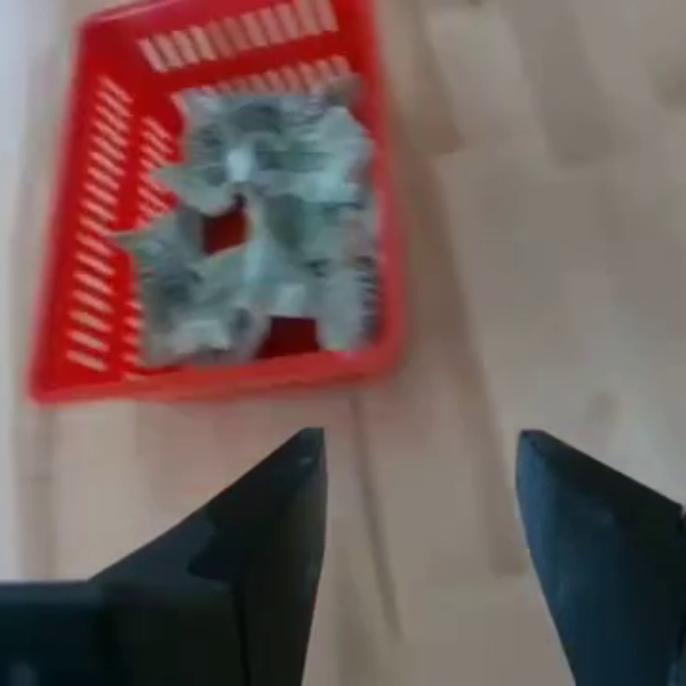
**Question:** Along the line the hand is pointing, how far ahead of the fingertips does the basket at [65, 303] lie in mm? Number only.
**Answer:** 92

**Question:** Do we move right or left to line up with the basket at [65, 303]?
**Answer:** left

